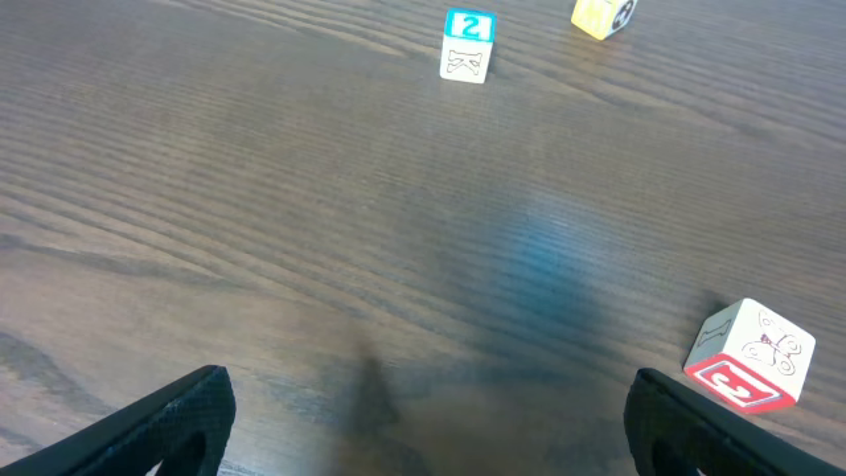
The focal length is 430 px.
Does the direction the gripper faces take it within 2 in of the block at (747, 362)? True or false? False.
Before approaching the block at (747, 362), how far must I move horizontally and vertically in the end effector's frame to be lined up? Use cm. Right by 12.3 cm; down by 4.2 cm.
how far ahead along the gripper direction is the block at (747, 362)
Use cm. Approx. 5.5 cm.
